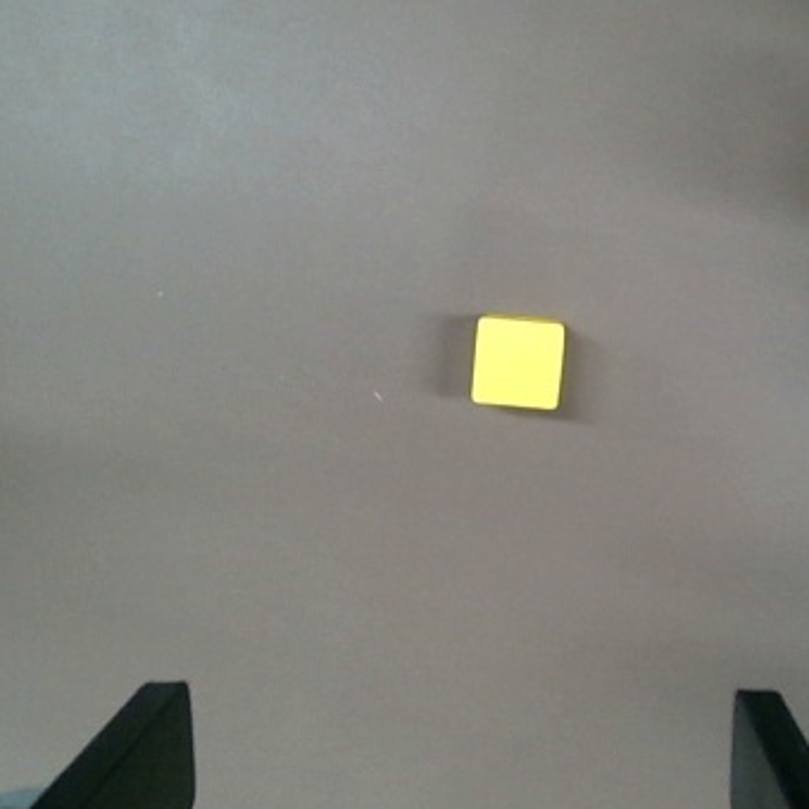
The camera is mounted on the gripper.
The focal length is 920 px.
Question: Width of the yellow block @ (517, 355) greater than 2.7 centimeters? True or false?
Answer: true

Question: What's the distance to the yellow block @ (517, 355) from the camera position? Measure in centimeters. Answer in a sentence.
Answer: The z-distance from the camera to the yellow block @ (517, 355) is 52.0 centimeters.

